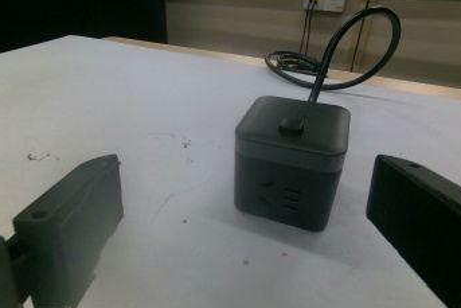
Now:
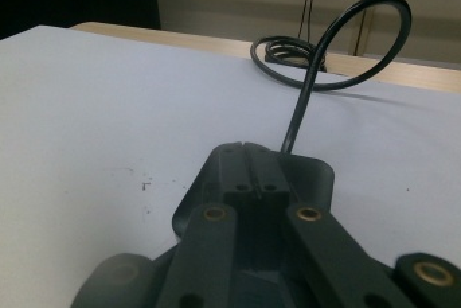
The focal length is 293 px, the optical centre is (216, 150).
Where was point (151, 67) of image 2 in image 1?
[178, 69]
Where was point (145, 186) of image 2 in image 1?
[186, 145]
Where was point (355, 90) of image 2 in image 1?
[357, 91]
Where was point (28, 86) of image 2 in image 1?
[70, 77]
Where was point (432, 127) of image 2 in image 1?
[419, 116]
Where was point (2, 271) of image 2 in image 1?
hidden
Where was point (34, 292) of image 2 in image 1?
hidden
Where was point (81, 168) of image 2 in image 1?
[128, 133]
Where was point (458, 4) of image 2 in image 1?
[439, 49]
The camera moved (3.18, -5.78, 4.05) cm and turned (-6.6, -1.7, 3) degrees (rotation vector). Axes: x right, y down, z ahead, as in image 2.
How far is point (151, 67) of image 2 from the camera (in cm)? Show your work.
In image 1: (178, 69)
Lens distortion: small
Without the rotation = (178, 69) rotated by (6.6, 1.7, -3) degrees = (180, 34)
Shift in y = 34 - 67 = -33 px
Pixels from centre = 34 - 150 = -116 px
Depth = (focal length * move down - pixels from centre * move ahead) / shift = (293 * (-5.78) - (-116) * 4.05) / (-33) = (-1693.54 - (-469.8)) / (-33) = -1223.74 / (-33) = 37.1 cm
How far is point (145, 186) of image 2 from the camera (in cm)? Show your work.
In image 1: (186, 145)
Lens distortion: small
Without the rotation = (186, 145) rotated by (6.6, 1.7, -3) degrees = (193, 112)
Shift in y = 112 - 186 = -74 px
Pixels from centre = 112 - 150 = -38 px
Depth = (focal length * move down - pixels from centre * move ahead) / shift = (293 * (-5.78) - (-38) * 4.05) / (-74) = (-1693.54 - (-153.9)) / (-74) = -1539.64 / (-74) = 20.8 cm
